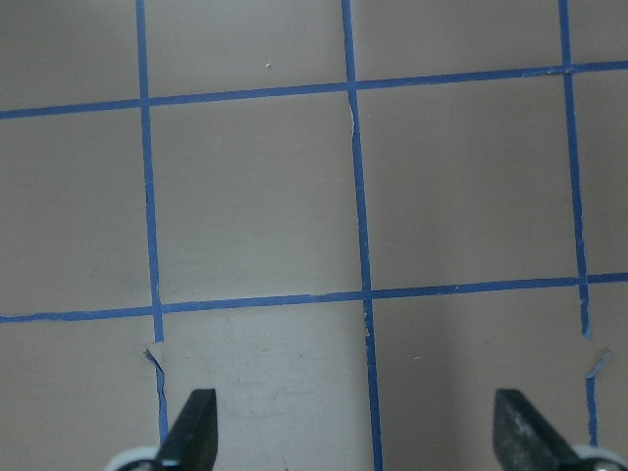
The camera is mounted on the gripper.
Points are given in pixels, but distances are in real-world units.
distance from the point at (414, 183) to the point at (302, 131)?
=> 14.0 cm
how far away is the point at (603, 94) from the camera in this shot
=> 51.3 cm
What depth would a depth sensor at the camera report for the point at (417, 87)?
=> 51.9 cm
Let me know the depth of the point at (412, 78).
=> 51.9 cm
